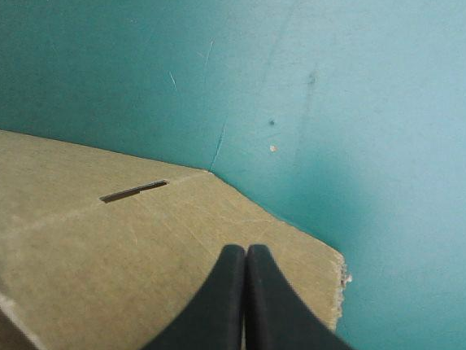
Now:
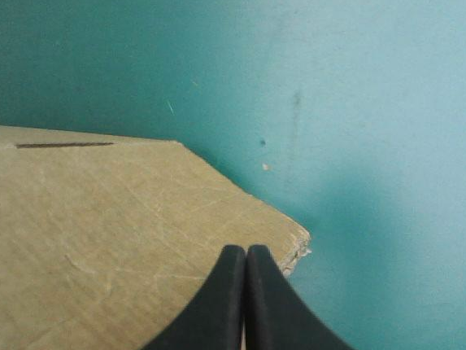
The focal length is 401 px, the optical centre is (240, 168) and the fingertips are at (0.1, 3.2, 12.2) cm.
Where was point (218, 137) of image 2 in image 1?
[225, 116]
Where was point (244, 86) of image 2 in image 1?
[256, 62]
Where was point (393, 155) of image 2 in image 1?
[409, 143]
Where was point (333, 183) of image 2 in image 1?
[343, 170]
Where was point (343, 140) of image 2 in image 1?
[358, 125]
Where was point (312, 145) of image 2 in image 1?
[325, 128]
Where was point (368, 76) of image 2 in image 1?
[391, 59]
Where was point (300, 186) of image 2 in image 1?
[308, 171]
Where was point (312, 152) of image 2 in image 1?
[324, 136]
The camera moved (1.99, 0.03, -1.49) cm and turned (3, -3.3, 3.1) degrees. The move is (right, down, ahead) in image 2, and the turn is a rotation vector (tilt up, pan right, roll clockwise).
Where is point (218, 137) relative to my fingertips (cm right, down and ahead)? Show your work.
Same point in image 1: (225, 116)
Lens distortion: small
Corrected for the turn = (225, 116) rotated by (-3, 3.3, -3.1) degrees = (246, 138)
Parallax in x = 246 - 218 = 28 px
Pixels from centre = 246 - 240 = 6 px
Depth = (focal length × move right - pixels from centre × move ahead) / parallax = (401 × 1.99 - 6 × (-1.49)) / 28 = (797.99 - (-8.94)) / 28 = 806.93 / 28 = 28.8 cm
Right of the camera = (x - centre x) × depth / focal length = (218 - 240) × 28.8 / 401 = -1.6 cm
Down from the camera = (y - centre y) × depth / focal length = (137 - 168) × 28.8 / 401 = -2.2 cm
From the fingertips = (right, down, depth) - fingertips = (-1.6, -2.2, 28.8) - (0.1, 3.2, 12.2) = (-1.7, -5.4, 16.6) cm
Between the fingers? no
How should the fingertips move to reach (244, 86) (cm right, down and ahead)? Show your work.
Same point in image 1: (256, 62)
Lens distortion: small
Corrected for the turn = (256, 62) rotated by (-3, 3.3, -3.1) degrees = (274, 83)
Parallax in x = 274 - 244 = 30 px
Pixels from centre = 274 - 240 = 34 px
Depth = (focal length × move right - pixels from centre × move ahead) / parallax = (401 × 1.99 - 34 × (-1.49)) / 30 = (797.99 - (-50.66)) / 30 = 848.65 / 30 = 28.3 cm
Right of the camera = (x - centre x) × depth / focal length = (244 - 240) × 28.3 / 401 = 0.3 cm
Down from the camera = (y - centre y) × depth / focal length = (86 - 168) × 28.3 / 401 = -5.8 cm
From the fingertips = (right, down, depth) - fingertips = (0.3, -5.8, 28.3) - (0.1, 3.2, 12.2) = (0.2, -9.0, 16.1) cm
Between the fingers? no
